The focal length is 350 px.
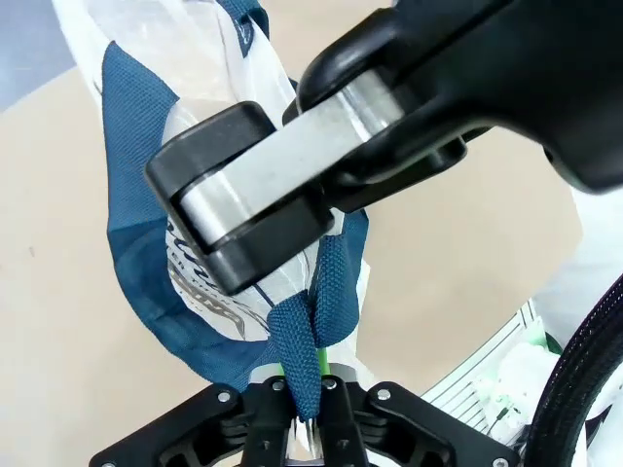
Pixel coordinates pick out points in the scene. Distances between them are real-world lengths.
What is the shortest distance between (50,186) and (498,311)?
0.64 metres

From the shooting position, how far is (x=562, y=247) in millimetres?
539

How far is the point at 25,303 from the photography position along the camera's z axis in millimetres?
317

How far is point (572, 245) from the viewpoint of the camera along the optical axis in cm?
55.0

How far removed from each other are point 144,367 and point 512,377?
68.4cm

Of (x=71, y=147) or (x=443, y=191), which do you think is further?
(x=443, y=191)

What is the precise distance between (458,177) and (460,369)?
394 mm

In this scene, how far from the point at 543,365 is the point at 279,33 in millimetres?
761

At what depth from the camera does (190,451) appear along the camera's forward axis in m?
0.08

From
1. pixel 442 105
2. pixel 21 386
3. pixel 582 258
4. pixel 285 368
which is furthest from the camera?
pixel 582 258

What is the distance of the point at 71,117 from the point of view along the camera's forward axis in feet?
1.10

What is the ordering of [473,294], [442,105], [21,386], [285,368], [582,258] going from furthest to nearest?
[582,258]
[473,294]
[21,386]
[285,368]
[442,105]

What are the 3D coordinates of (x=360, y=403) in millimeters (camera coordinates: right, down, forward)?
(15, 49, 97)

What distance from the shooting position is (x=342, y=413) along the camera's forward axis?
87mm

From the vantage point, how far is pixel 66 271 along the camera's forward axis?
33.4cm

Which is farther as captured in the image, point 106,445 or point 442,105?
point 106,445

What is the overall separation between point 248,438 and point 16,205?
42.4 centimetres

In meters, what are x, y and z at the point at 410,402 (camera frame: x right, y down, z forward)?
(0.029, 0.047, 0.091)

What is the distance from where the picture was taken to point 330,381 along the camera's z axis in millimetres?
105

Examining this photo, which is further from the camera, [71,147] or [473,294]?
[473,294]

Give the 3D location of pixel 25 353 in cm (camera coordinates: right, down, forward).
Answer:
(-34.8, 14.1, 31.2)

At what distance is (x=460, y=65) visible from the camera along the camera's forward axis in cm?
3.7

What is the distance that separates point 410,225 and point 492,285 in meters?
0.18
